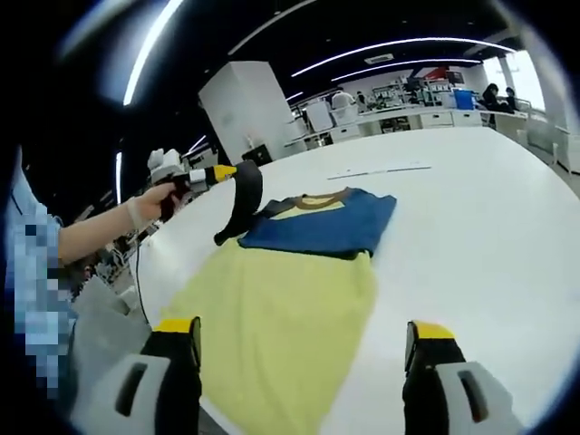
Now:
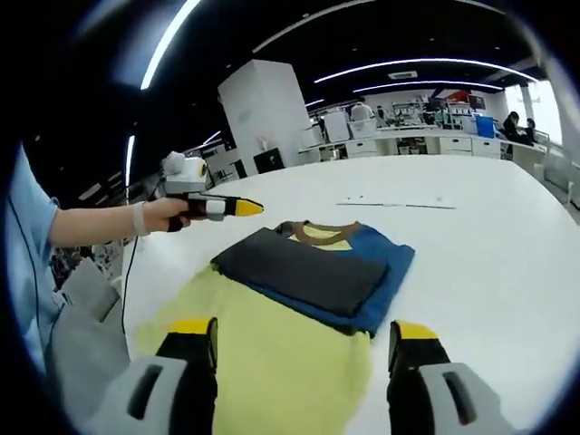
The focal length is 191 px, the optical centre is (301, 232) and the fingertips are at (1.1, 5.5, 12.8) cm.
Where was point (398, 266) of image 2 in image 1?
[384, 211]
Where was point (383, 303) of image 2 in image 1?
[375, 234]
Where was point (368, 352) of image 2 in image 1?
[369, 269]
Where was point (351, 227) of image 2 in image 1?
[342, 192]
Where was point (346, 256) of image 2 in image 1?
[340, 211]
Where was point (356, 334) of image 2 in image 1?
[357, 256]
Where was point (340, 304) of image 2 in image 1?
[339, 243]
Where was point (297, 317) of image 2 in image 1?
[305, 259]
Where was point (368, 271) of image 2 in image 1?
[360, 217]
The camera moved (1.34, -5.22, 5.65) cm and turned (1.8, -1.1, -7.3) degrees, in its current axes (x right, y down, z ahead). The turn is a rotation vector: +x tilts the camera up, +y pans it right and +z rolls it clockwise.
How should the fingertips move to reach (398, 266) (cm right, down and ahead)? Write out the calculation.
Same point in image 1: (384, 211)
Lens distortion: too large to triangulate
Depth ≈ 22.2 cm
Right of the camera ≈ 12.5 cm
Down from the camera ≈ 4.4 cm
From the fingertips = (right, down, depth) − fingertips = (12.5, 4.4, 22.2) − (1.1, 5.5, 12.8) = (11.4, -1.1, 9.4) cm
If I closed now, would that point be between the fingertips? no
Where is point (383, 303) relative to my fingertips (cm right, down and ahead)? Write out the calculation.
Same point in image 1: (375, 234)
Lens distortion: too large to triangulate
Depth ≈ 18.1 cm
Right of the camera ≈ 8.8 cm
Down from the camera ≈ 7.5 cm
From the fingertips = (right, down, depth) − fingertips = (8.8, 7.5, 18.1) − (1.1, 5.5, 12.8) = (7.7, 2.0, 5.3) cm
If I closed now, would that point be between the fingertips? no
